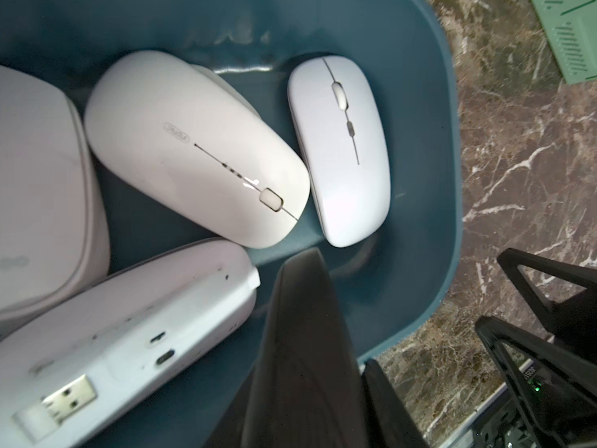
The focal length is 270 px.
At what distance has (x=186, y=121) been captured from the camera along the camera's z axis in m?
0.122

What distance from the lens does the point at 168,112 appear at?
0.120 m

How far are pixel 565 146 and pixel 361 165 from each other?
0.319 meters

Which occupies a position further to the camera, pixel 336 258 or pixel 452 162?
pixel 336 258

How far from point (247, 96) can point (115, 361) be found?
136 mm

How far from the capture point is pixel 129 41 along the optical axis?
0.385ft

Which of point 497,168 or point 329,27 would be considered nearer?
point 329,27

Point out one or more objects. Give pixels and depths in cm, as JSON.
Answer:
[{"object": "storage box", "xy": [427, 194], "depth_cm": 15.8}]

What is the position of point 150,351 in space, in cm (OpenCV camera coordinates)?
(-6.5, 5.3, 12.5)

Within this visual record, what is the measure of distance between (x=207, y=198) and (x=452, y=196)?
0.127 m

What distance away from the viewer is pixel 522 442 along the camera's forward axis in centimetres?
32.4

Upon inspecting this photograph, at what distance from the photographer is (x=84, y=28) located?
4.10 inches

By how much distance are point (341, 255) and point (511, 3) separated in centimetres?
26.7

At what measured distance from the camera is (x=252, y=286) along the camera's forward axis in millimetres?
151

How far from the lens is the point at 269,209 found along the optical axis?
0.143 metres

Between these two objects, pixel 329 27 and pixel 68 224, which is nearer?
pixel 68 224

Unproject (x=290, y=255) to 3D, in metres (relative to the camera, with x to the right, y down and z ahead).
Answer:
(-0.005, 0.020, 0.183)

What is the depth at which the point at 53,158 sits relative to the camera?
0.372ft
